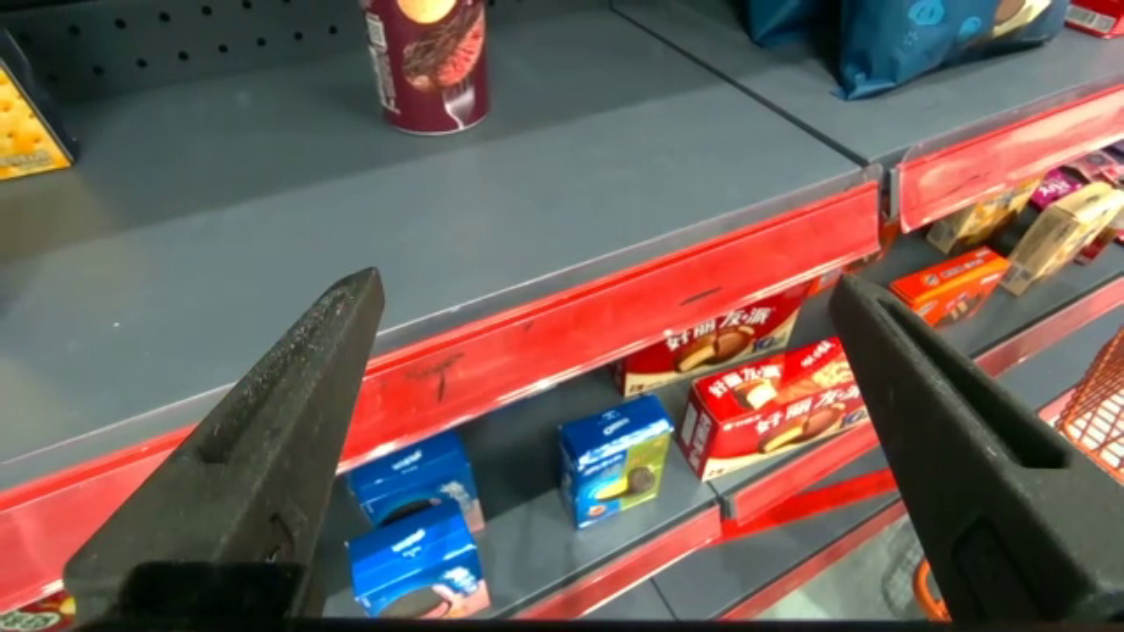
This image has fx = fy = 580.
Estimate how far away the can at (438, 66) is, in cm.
29.3
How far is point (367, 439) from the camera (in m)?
0.218
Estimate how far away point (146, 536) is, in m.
0.067
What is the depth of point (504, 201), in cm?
27.9
